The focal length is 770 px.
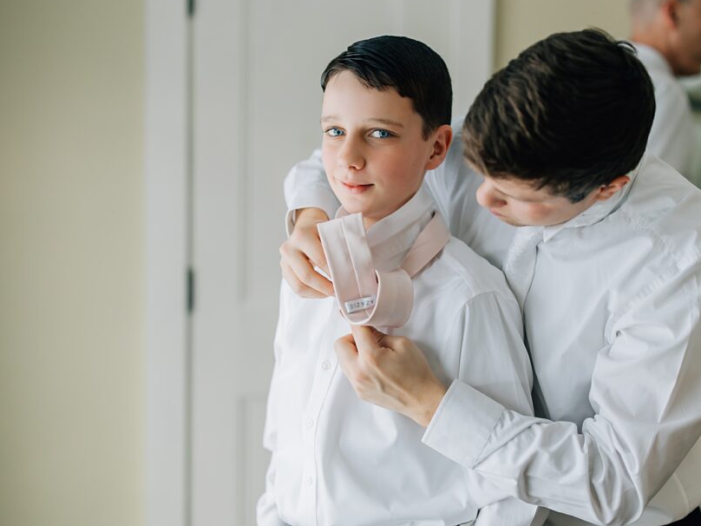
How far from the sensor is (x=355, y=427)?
109 cm

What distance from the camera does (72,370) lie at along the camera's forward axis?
2.28 m

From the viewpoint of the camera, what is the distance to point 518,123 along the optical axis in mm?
842

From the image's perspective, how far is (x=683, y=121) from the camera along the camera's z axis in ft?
6.47

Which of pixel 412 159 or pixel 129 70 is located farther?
pixel 129 70

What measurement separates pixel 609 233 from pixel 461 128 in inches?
12.7

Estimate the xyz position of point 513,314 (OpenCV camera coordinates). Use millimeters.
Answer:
(226, 72, 1066)

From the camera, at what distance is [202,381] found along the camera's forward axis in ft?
7.65

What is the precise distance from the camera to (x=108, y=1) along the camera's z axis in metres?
2.20

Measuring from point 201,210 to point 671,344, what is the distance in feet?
5.32

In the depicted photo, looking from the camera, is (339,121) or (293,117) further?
(293,117)

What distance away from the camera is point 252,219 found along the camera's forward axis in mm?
2317

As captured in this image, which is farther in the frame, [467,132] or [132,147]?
[132,147]

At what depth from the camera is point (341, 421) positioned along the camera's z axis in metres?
1.10

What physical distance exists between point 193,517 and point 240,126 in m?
1.19

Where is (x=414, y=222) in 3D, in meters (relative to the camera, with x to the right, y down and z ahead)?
(0.09, -0.06, 1.09)

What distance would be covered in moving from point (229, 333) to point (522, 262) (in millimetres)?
1396

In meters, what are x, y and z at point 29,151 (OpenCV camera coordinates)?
(-0.91, -0.31, 2.22)

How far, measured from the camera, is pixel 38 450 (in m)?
2.29

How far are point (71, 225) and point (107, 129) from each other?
0.96ft

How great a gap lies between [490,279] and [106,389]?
5.15 ft
